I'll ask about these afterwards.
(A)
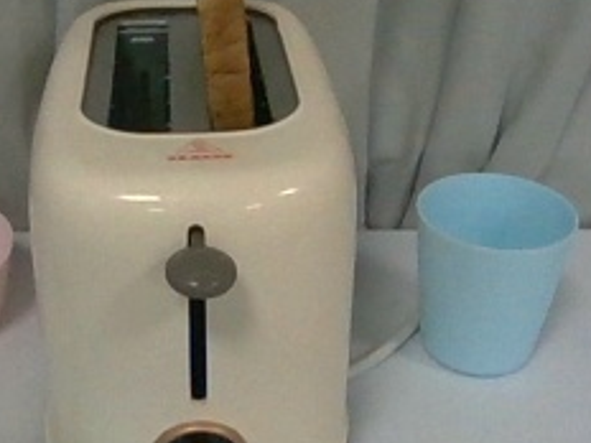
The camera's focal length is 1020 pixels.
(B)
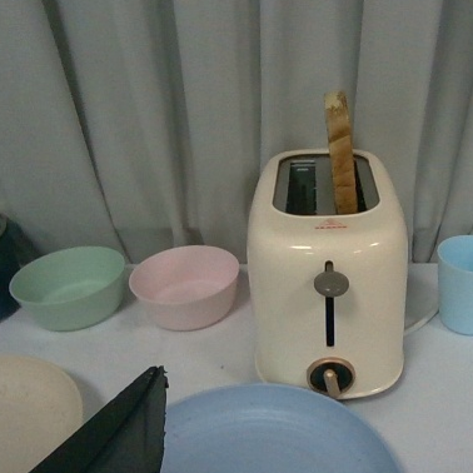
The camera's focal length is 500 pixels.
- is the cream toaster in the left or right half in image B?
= right
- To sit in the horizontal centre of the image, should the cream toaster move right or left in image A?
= right
